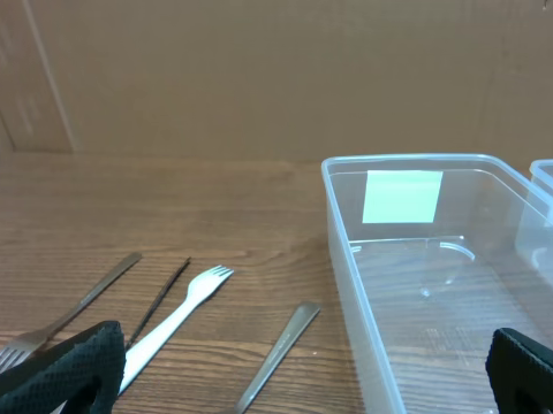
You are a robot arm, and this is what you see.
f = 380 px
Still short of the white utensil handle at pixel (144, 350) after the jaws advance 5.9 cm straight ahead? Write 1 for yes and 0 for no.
1
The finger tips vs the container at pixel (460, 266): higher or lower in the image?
In the image, the finger tips appear lower than the container at pixel (460, 266).
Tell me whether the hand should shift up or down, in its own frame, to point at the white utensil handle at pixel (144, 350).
It's down.
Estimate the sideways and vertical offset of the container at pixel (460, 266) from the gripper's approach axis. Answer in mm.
To center the container at pixel (460, 266) on the tool axis, the gripper moves 157 mm to the right and 153 mm down.
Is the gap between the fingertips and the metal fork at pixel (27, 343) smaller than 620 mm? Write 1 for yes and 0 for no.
1
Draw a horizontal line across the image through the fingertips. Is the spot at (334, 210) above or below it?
The spot at (334, 210) appears above the fingertips in the image.
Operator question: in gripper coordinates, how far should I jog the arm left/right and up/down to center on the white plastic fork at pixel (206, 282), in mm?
Go 96 mm to the left and 145 mm down.
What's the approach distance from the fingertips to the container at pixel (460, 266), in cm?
About 25.2 cm along the axis.
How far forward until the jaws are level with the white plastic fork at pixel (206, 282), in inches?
8.4 in in the pointing direction.
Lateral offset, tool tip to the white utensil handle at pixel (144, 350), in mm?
Probably 127 mm to the left.
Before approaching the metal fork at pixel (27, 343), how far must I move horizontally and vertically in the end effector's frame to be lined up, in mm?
To line the gripper up with the metal fork at pixel (27, 343) in its own frame, it should move 213 mm to the left and 144 mm down.
